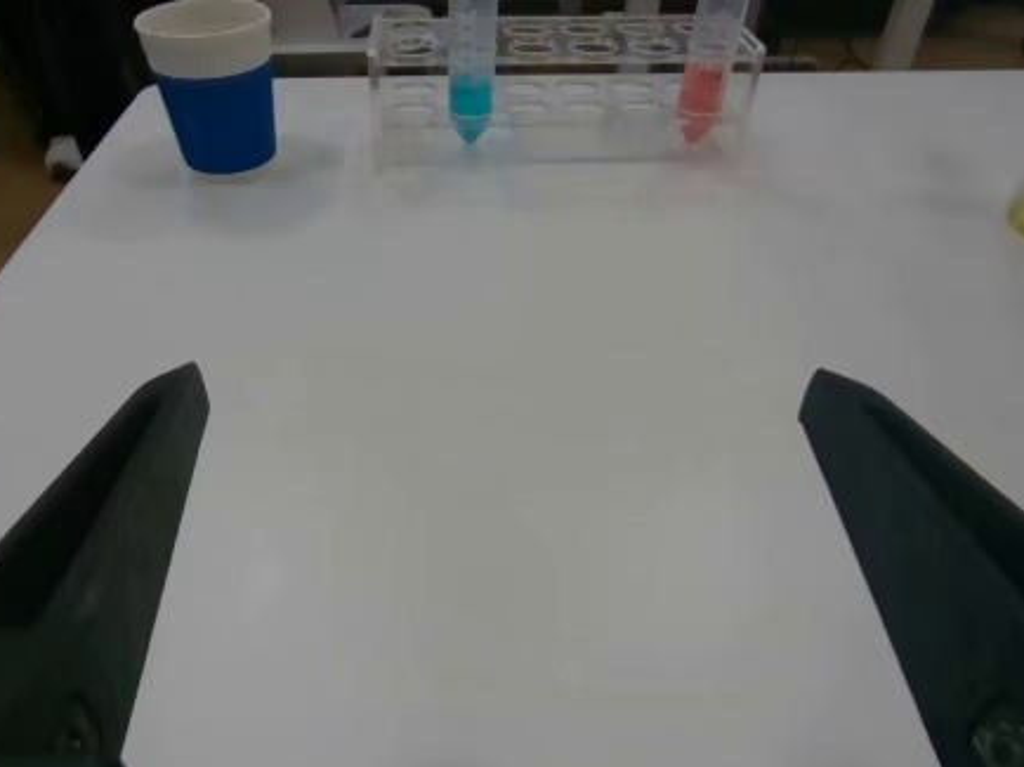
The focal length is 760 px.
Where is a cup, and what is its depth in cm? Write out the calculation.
Location: (230, 140)
Opposite edges: (161, 90), (270, 86)
Span in the image = sqrt((270 - 161)^2 + (90 - 86)^2) = 109 px
True span ≈ 6.2 cm
Depth = focal length * true span / span in the image = 760 * 6.2 / 109 = 43.2 cm
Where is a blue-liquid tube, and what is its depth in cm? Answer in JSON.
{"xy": [470, 81], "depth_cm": 46.3}
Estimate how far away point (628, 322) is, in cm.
37.4
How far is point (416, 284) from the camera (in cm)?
39.8
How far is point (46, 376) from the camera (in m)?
0.35
